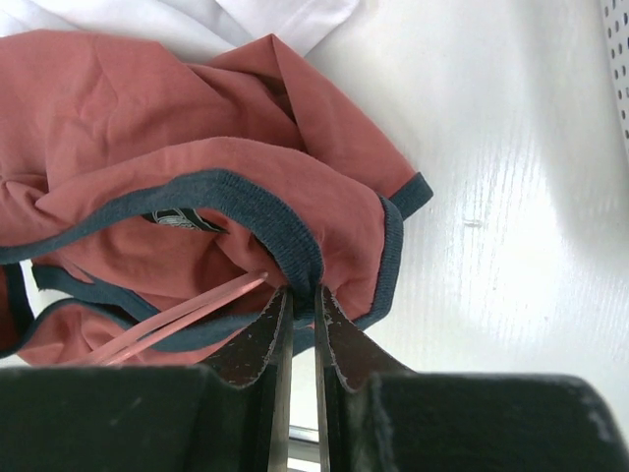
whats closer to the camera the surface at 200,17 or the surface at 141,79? surface at 141,79
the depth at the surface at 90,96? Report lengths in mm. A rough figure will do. 197
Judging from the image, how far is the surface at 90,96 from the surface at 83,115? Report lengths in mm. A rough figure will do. 11
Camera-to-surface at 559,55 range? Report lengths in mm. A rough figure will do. 228
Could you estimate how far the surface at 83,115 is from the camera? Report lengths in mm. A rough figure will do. 199
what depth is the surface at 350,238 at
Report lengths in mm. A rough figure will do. 167
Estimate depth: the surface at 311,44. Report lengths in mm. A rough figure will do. 242
